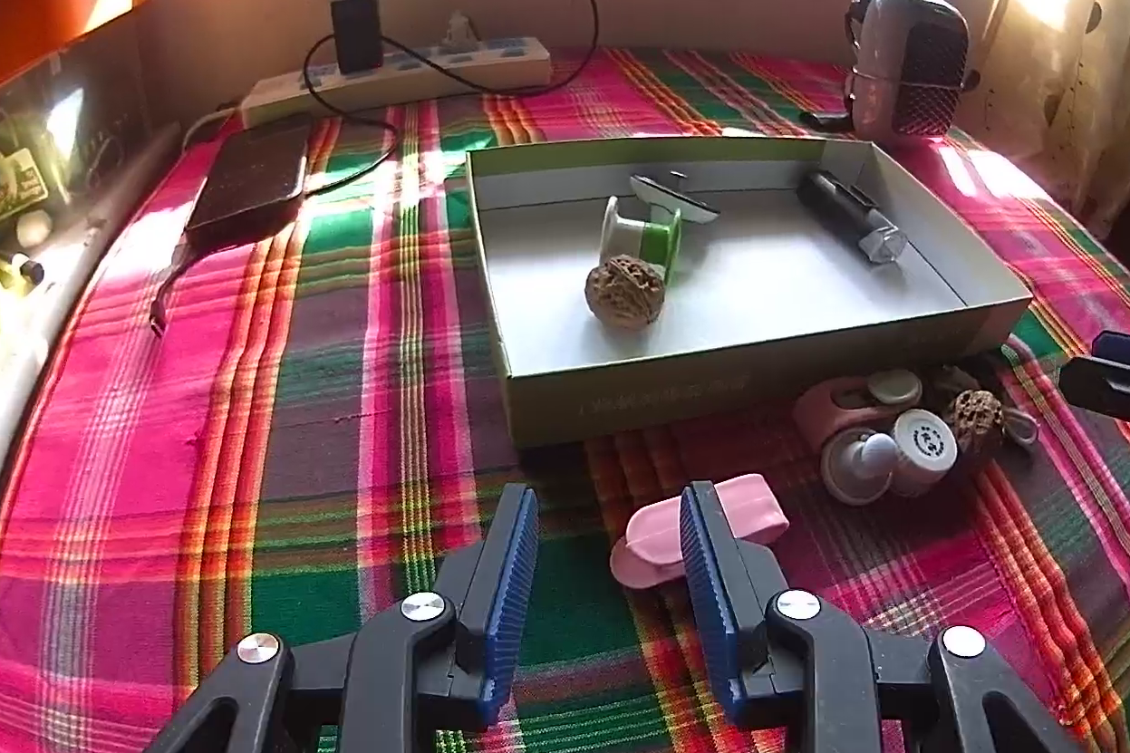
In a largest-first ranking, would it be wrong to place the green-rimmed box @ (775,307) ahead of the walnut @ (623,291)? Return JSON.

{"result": "no"}

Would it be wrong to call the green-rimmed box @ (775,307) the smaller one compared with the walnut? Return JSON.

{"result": "yes"}

